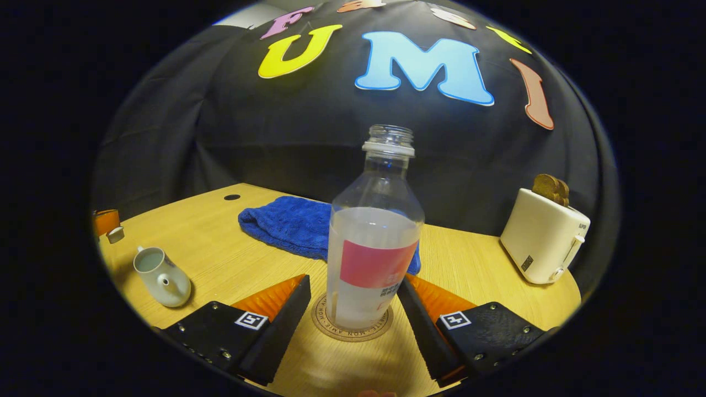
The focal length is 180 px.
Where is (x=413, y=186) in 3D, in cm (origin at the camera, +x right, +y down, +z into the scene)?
(14.9, -4.7, 42.1)

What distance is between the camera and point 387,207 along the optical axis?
3.47 inches

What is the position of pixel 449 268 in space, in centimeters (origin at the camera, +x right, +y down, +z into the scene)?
(16.2, 12.5, 25.2)

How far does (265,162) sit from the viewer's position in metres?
0.555

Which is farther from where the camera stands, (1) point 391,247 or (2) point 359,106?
(2) point 359,106

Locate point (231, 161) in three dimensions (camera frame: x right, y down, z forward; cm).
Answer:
(-53.0, -20.8, 62.6)

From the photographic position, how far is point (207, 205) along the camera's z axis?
416mm

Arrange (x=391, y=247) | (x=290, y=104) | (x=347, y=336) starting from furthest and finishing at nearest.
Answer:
(x=290, y=104), (x=347, y=336), (x=391, y=247)

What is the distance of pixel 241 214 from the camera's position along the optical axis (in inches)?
12.55

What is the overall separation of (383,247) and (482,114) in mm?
459

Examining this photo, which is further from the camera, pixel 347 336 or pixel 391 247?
pixel 347 336

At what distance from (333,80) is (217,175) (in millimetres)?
745

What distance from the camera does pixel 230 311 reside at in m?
0.063

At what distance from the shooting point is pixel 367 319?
119 millimetres

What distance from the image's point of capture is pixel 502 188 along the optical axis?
333 millimetres

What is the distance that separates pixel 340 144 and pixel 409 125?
0.189 m

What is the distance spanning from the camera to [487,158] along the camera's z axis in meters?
0.330

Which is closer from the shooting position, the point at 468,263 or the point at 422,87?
the point at 468,263

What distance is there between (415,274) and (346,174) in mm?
337

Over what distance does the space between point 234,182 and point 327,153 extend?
1.638ft

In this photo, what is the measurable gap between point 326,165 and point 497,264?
0.501 metres

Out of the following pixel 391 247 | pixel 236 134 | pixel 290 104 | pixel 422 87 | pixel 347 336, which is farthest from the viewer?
pixel 236 134

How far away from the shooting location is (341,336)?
0.421ft
